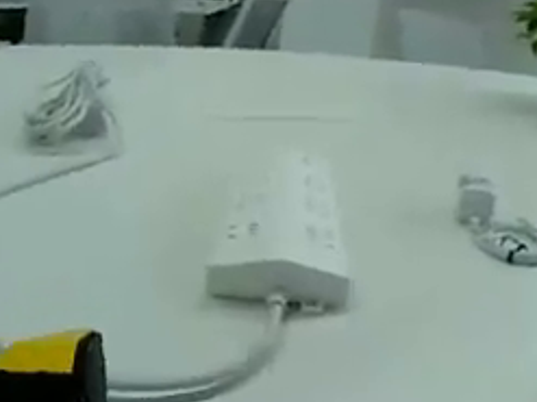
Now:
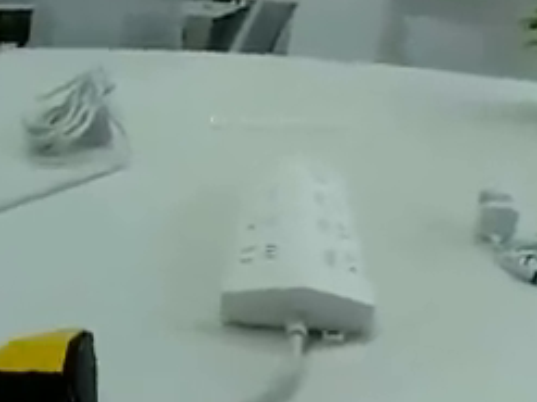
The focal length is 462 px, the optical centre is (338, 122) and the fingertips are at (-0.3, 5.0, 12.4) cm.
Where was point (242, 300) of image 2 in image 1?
[226, 274]
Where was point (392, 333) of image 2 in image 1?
[369, 305]
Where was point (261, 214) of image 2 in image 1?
[248, 195]
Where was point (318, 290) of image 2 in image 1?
[297, 263]
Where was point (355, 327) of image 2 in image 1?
[333, 299]
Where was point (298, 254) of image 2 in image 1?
[280, 231]
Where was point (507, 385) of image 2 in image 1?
[480, 356]
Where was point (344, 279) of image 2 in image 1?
[323, 254]
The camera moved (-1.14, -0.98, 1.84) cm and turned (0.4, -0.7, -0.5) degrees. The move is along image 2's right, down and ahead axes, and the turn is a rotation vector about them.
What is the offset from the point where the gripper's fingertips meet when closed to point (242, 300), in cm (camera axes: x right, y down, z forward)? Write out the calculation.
In image 1: (226, 274)
Lens distortion: too large to triangulate
Depth by eye ≈ 25.6 cm
Right of the camera ≈ -5.7 cm
Down from the camera ≈ 10.6 cm
Offset = (right, down, depth) − fingertips = (-5.7, 10.6, 25.6) − (-0.3, 5.0, 12.4) = (-5.4, 5.6, 13.2) cm
Is that point where the fingertips would close? no
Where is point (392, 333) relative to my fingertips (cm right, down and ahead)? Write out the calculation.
In image 1: (369, 305)
Lens distortion: too large to triangulate
Depth by eye ≈ 27.4 cm
Right of the camera ≈ 3.5 cm
Down from the camera ≈ 13.6 cm
Offset = (right, down, depth) − fingertips = (3.5, 13.6, 27.4) − (-0.3, 5.0, 12.4) = (3.8, 8.6, 15.0) cm
Is that point where the fingertips would close? no
